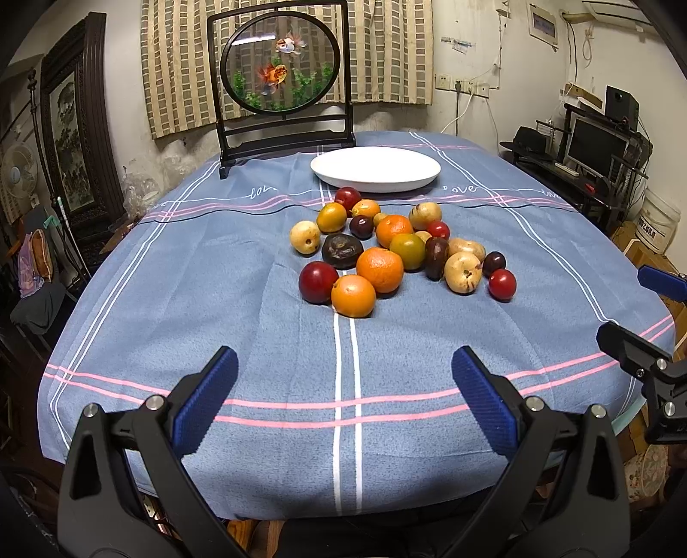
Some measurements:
nearer of the spot at <273, 228> and the spot at <384, 198> - The spot at <273, 228>.
depth at the spot at <518, 113> - 1113 mm.
farther object (the spot at <196, 228> | the spot at <432, 344>) - The spot at <196, 228>.
distance from the spot at <273, 228> to the spot at <207, 253> - 101 mm.
camera-nearest of the spot at <207, 253> and the spot at <436, 80> - The spot at <207, 253>.
3D distance between the spot at <518, 113> and the spot at <432, 344> - 1690 mm.
